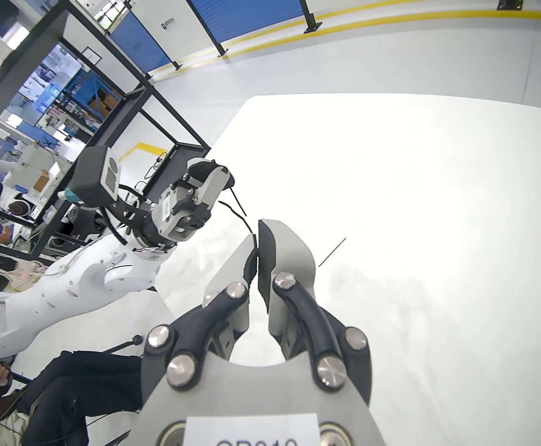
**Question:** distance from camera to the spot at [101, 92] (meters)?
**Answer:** ~2.964 meters

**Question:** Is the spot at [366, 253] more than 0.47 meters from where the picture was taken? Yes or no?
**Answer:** no

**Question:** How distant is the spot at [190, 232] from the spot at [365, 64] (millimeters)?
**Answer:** ~1788 millimeters

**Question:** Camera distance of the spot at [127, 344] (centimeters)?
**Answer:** ~108.9 centimeters

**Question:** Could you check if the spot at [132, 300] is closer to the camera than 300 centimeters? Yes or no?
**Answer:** yes

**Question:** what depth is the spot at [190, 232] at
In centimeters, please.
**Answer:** ~27.1 centimeters

